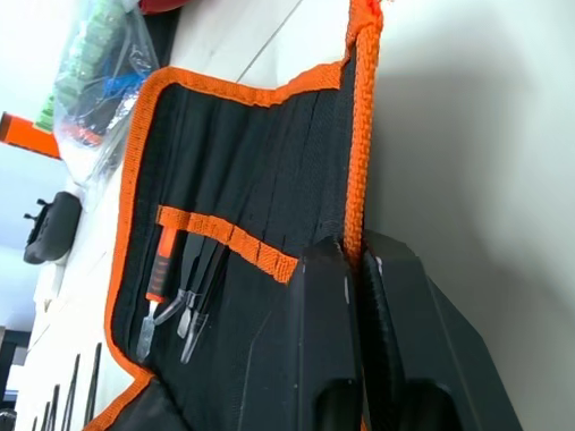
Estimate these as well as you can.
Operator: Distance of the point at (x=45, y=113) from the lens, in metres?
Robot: 0.571 m
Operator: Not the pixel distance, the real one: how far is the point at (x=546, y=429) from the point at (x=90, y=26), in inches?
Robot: 17.6 in
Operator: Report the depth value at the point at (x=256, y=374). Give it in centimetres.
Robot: 6.2 cm
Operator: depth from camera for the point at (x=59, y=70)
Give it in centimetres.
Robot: 45.9 cm
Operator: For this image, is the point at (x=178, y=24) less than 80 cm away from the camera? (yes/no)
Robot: yes
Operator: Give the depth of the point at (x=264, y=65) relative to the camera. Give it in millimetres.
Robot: 229 mm
